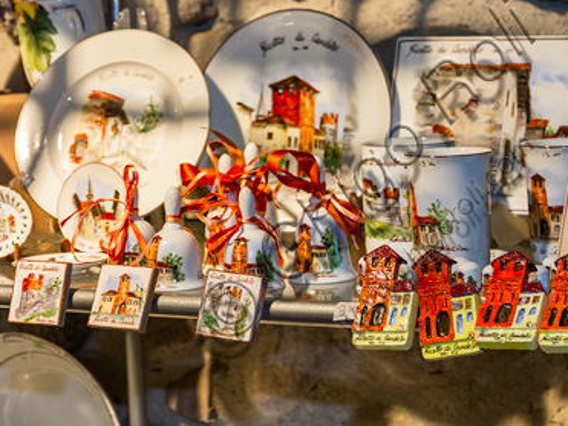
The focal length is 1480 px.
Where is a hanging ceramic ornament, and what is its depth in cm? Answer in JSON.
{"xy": [320, 245], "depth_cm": 117.1}
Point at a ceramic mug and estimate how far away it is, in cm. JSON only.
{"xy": [391, 190], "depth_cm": 116.1}
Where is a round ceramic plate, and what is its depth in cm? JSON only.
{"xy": [114, 115], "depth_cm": 132.7}
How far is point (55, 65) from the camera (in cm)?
133.5
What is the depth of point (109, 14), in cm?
142.0
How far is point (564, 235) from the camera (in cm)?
113.1
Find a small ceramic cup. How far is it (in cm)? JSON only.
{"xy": [547, 189], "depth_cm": 115.4}
